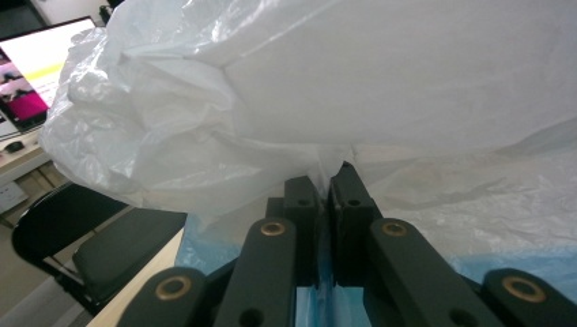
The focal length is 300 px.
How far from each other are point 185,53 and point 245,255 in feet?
0.267

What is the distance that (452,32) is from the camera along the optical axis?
111 mm

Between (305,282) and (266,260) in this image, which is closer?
(266,260)

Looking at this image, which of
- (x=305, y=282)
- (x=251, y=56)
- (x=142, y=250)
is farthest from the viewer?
(x=142, y=250)

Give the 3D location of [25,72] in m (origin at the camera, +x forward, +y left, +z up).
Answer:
(1.406, 1.264, 0.436)

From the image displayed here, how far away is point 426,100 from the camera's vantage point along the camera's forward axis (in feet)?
0.386

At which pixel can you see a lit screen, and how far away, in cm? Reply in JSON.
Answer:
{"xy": [33, 75], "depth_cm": 143.3}

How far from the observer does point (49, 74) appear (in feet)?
4.862

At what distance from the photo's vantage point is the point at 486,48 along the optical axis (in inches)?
4.52

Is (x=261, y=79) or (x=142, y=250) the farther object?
(x=142, y=250)

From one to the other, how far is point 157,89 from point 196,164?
0.032 meters

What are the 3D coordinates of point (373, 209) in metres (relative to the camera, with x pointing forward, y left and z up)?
(0.078, -0.022, -0.012)

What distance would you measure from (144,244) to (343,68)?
1.072 metres

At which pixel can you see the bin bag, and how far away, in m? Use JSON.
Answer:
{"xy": [340, 102], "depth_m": 0.115}

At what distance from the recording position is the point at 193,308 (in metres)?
0.052

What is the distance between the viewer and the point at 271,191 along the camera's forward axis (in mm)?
121

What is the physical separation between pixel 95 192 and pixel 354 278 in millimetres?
880

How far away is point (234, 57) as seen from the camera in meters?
0.110

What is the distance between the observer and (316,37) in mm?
108
